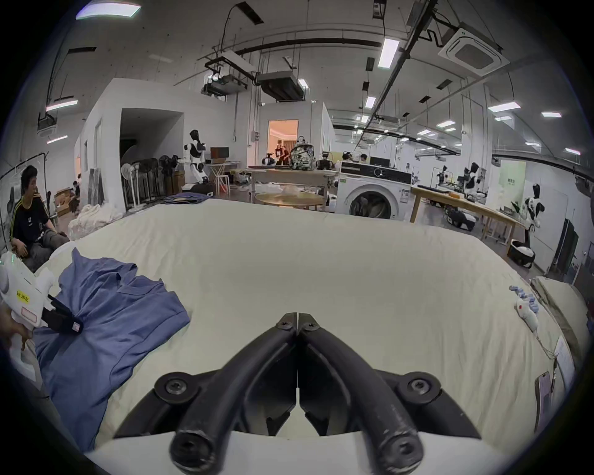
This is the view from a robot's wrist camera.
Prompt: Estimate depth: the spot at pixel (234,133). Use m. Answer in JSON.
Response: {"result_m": 5.28}

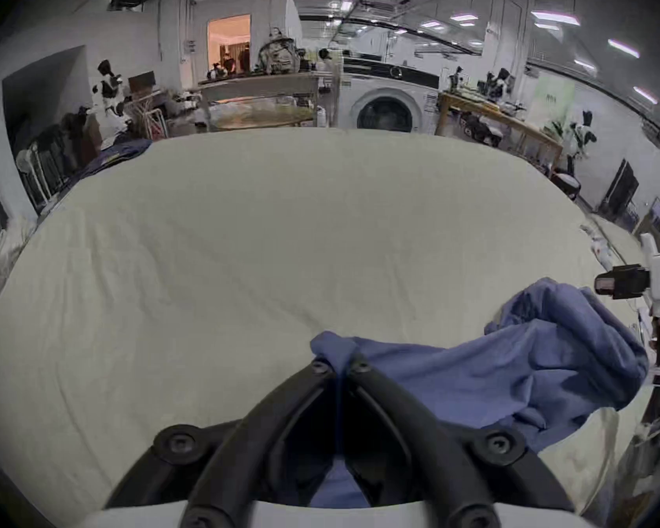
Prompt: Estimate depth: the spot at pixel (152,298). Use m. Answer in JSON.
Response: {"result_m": 0.23}

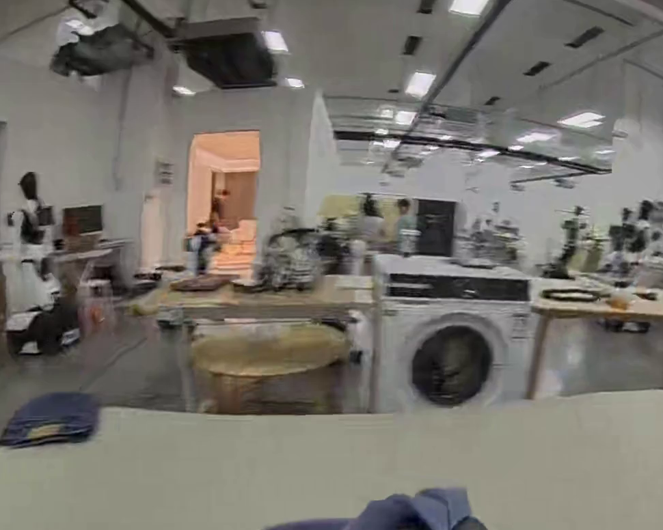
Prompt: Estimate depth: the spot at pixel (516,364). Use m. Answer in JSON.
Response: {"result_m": 1.41}

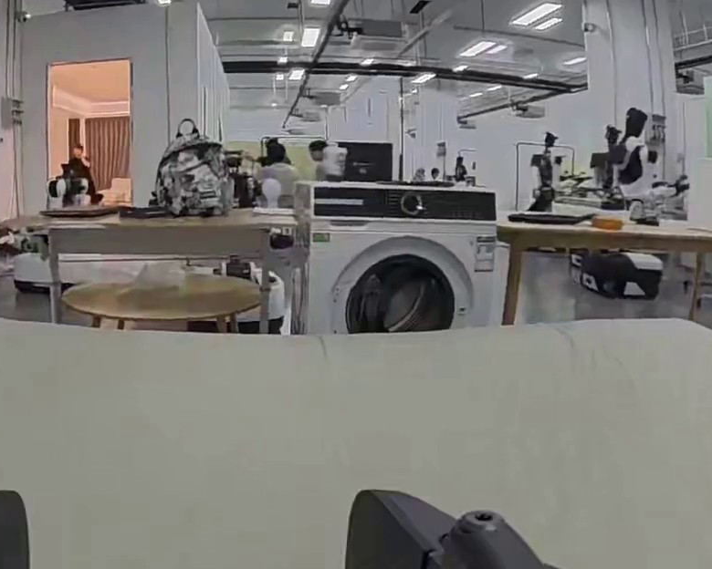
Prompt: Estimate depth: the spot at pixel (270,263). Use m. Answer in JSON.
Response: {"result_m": 1.78}

